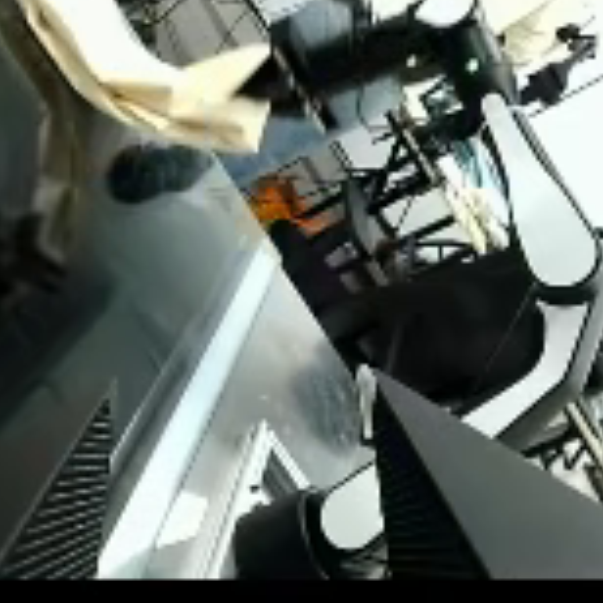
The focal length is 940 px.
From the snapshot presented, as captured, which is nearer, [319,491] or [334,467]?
[319,491]

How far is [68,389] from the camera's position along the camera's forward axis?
733 mm

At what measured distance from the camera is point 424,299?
1960 millimetres

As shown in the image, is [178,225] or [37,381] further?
[178,225]

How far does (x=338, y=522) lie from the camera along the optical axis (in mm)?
770

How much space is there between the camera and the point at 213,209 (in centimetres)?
115.7

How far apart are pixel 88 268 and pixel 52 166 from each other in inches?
4.16

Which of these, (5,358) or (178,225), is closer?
(5,358)

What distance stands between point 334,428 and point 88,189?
1.532 feet

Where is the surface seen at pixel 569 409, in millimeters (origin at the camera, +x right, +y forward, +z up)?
(831, 3001, -334)

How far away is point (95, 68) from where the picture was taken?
3.106 ft

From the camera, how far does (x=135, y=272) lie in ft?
2.99

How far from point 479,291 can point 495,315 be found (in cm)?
6.3

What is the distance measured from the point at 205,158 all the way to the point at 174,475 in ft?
1.69

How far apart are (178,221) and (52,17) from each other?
257 millimetres

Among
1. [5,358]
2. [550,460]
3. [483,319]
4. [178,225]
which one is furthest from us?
[550,460]

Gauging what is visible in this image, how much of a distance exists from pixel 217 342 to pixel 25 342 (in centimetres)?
31.8

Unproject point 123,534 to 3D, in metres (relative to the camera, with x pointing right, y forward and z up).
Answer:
(-0.135, 0.712, -0.177)

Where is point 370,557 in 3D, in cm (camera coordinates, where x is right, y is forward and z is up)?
(5.5, 77.5, -20.8)

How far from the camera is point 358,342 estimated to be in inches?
80.76

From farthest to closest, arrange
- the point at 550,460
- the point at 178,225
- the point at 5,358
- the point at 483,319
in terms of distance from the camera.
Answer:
the point at 550,460 > the point at 483,319 > the point at 178,225 > the point at 5,358

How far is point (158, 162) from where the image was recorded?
1071mm

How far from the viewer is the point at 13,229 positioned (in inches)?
29.84
